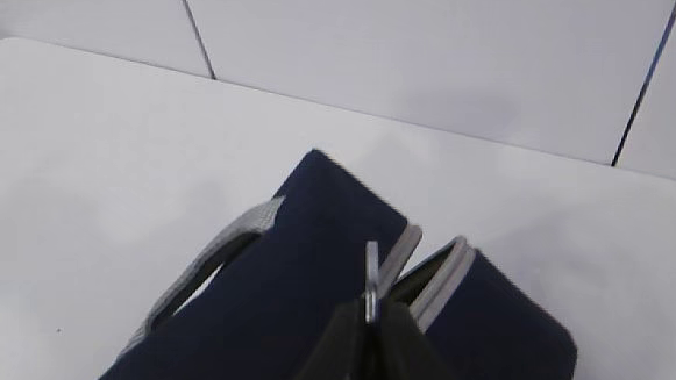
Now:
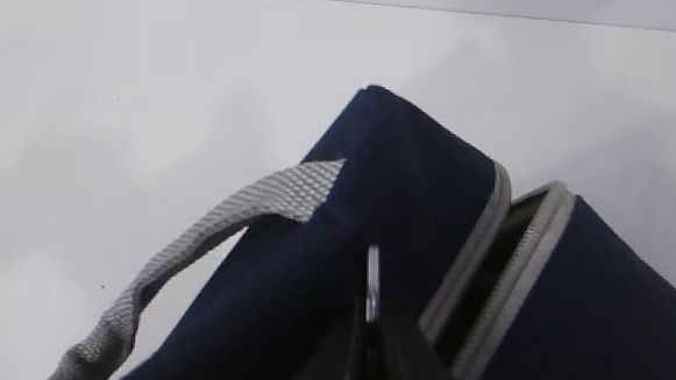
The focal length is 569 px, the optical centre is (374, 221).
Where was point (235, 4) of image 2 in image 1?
[209, 92]
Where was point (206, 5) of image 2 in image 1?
[181, 87]
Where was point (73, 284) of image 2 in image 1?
[27, 321]
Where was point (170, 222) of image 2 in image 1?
[129, 271]
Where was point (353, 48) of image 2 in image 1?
[309, 138]
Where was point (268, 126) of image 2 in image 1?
[229, 195]
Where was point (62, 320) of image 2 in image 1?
[12, 353]
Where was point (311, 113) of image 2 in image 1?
[268, 188]
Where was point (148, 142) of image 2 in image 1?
[114, 199]
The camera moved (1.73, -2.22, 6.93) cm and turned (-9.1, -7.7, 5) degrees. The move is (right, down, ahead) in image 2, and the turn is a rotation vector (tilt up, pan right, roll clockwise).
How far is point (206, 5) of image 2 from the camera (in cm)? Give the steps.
Same point in image 1: (181, 87)
Lens distortion: small
Corrected for the turn = (181, 87) rotated by (9.1, 7.7, -5) degrees = (241, 9)
Disparity in x = 241 − 206 = 35 px
Pixels from centre = 241 − 374 = -133 px
Depth = (focal length × move right − pixels from centre × move ahead) / disparity = (569 × 1.73 − (-133) × 6.93) / 35 = (984.37 − (-921.69)) / 35 = 1906.06 / 35 = 54.5 cm
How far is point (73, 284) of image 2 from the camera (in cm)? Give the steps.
Same point in image 1: (27, 321)
Lens distortion: small
Corrected for the turn = (27, 321) rotated by (9.1, 7.7, -5) degrees = (135, 250)
Disparity in x = 135 − 73 = 62 px
Pixels from centre = 135 − 374 = -239 px
Depth = (focal length × move right − pixels from centre × move ahead) / disparity = (569 × 1.73 − (-239) × 6.93) / 62 = (984.37 − (-1656.27)) / 62 = 2640.64 / 62 = 42.6 cm
